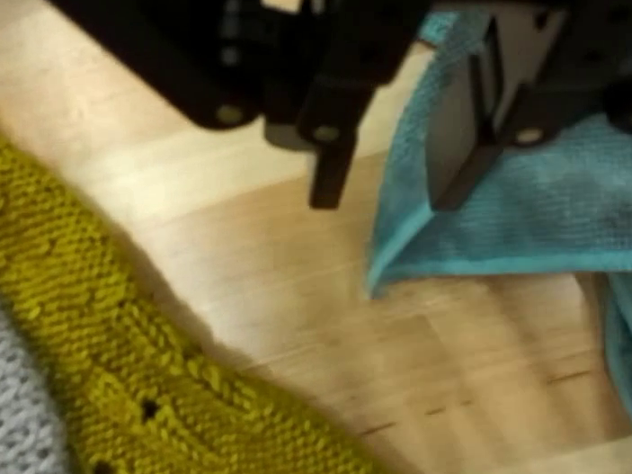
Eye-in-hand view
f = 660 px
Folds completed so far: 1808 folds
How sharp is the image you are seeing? The image is rather soft and slightly blurry, especially around the dark gripper parts.
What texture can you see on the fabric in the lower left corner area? It has a chunky knitted texture with visible rows of stitches and a few small holes.
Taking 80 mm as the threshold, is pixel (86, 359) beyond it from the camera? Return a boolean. true
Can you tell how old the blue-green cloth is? No, I can't tell its age.
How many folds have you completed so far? 1808 folds
